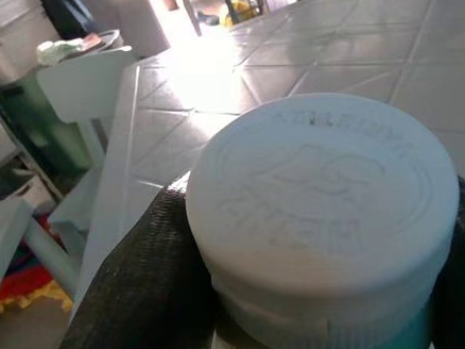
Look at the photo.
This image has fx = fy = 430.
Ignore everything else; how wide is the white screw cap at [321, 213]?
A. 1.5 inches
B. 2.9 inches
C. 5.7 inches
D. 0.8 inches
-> A. 1.5 inches
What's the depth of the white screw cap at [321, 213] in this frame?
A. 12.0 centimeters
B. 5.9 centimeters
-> B. 5.9 centimeters
